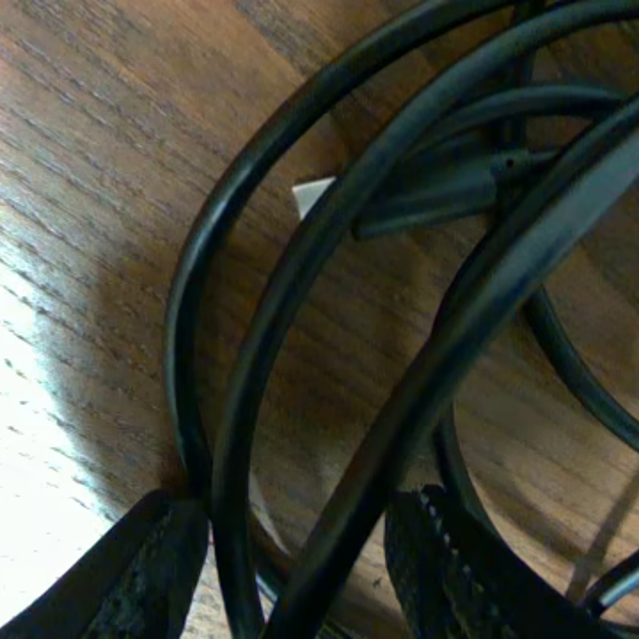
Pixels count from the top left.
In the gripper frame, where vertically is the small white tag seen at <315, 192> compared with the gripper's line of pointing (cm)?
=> up: 5.2 centimeters
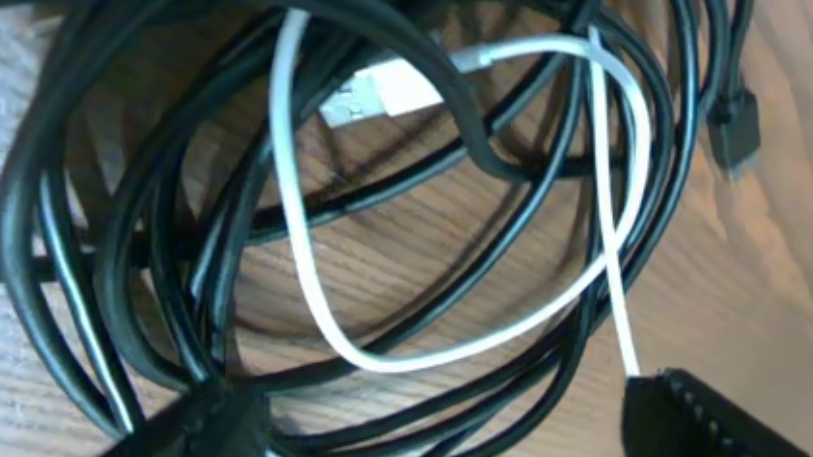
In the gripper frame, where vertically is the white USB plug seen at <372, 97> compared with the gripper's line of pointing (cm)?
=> up: 3.5 centimeters
